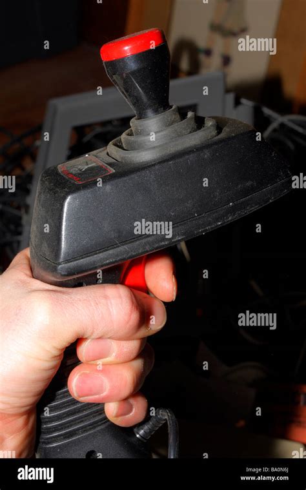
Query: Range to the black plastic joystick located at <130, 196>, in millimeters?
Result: about 387 millimeters
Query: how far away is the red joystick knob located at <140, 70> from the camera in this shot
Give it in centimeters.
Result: about 39.6 centimeters
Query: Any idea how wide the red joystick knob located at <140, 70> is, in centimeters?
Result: about 2.8 centimeters
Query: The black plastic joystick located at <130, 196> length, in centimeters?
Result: about 20.2 centimeters
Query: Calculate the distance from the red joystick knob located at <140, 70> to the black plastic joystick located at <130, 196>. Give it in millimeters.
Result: about 60 millimeters
